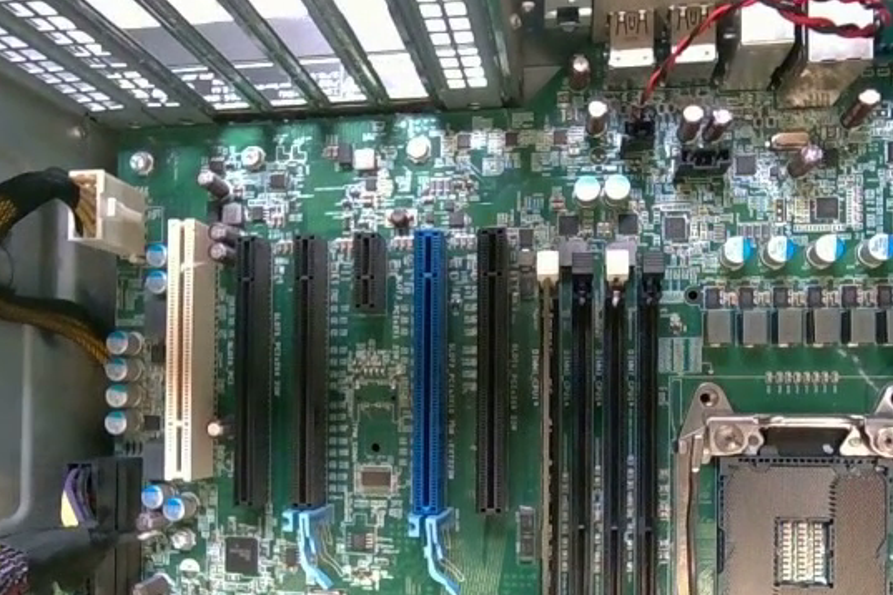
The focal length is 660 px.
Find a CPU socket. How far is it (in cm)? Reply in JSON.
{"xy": [804, 545], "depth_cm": 20.1}
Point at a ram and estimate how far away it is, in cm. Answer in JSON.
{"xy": [549, 487], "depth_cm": 20.9}
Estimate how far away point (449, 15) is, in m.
0.166
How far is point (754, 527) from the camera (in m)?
0.202
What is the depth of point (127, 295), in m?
0.231
